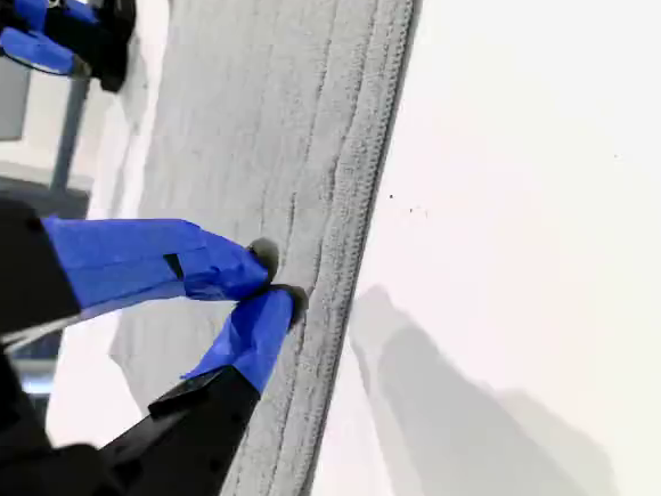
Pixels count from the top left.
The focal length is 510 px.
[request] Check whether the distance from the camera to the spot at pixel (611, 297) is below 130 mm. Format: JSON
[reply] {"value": true}
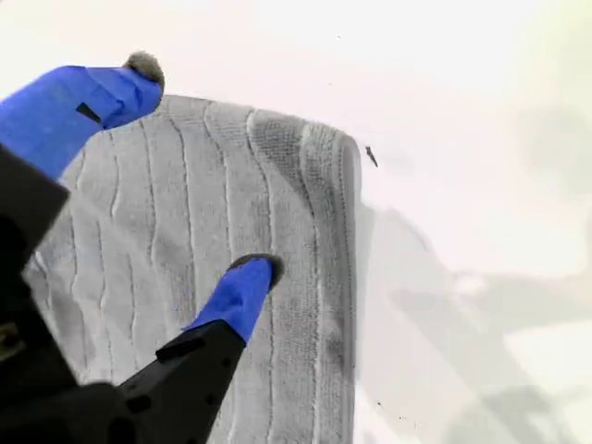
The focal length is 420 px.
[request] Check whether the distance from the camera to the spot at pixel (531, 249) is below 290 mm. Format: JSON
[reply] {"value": true}
